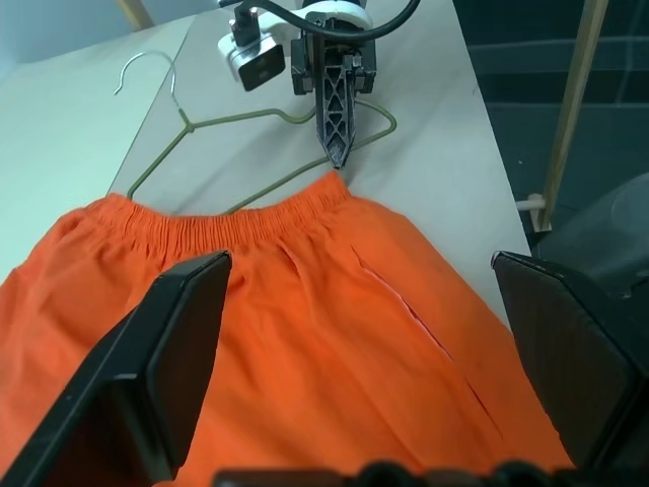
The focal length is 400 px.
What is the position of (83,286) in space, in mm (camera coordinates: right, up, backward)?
(-172, -31, -282)

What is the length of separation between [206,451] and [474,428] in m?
0.136

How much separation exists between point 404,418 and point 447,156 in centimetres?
20.3

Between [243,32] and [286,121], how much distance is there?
11.8cm

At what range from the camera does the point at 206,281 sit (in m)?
0.083

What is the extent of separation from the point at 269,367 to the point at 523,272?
17.1 cm

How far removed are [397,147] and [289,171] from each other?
94mm

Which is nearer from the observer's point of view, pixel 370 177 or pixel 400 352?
pixel 400 352

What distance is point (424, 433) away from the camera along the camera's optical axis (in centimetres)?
19.3

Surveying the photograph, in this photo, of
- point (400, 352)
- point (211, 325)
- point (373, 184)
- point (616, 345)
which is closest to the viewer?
point (616, 345)

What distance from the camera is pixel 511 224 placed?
265 millimetres

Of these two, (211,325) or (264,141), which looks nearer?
(211,325)

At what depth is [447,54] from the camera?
0.392 metres

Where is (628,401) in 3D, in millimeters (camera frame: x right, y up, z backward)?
(47, -24, -61)

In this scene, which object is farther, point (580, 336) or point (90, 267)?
point (90, 267)

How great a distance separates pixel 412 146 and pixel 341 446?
23.5 centimetres

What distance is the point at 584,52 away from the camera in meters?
0.649

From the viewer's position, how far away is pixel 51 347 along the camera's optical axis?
25.8cm

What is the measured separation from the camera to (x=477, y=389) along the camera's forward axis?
198mm

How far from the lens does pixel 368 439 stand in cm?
19.8

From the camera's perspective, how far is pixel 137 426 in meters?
0.064

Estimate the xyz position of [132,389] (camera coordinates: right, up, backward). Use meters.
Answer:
(-0.030, -0.022, -0.061)

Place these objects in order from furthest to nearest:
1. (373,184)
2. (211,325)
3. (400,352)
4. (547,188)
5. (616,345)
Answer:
(547,188), (373,184), (400,352), (211,325), (616,345)
